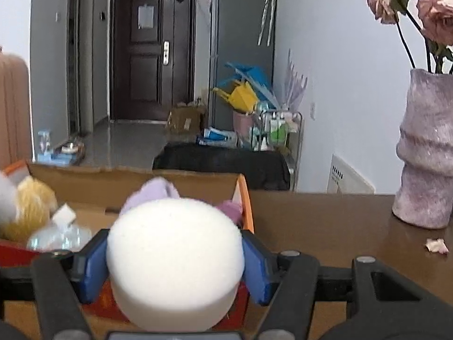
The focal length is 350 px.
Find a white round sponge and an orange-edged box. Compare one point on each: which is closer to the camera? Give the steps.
White round sponge: at (175, 261), depth ~ 11.1 cm
Orange-edged box: at (97, 193), depth ~ 50.5 cm
Compare the depths: 11.1 < 50.5
Answer: white round sponge
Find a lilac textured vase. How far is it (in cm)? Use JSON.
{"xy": [436, 143], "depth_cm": 40.3}
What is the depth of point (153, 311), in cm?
10.6
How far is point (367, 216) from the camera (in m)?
0.50
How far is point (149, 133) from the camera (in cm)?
432.7
